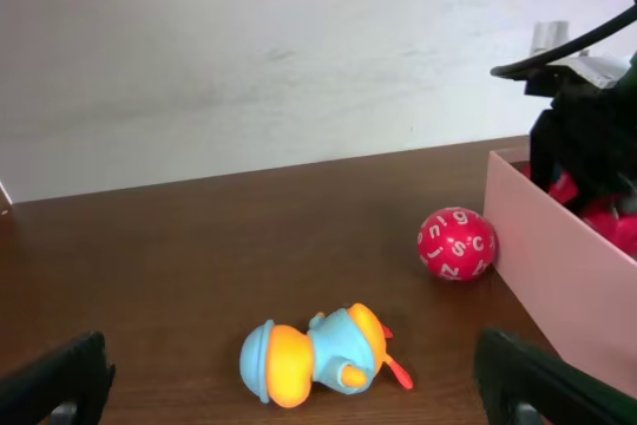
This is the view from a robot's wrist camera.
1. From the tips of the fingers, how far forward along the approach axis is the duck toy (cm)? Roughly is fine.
~11 centimetres
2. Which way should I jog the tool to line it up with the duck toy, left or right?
right
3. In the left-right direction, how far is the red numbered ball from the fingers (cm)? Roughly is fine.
right by 13 centimetres
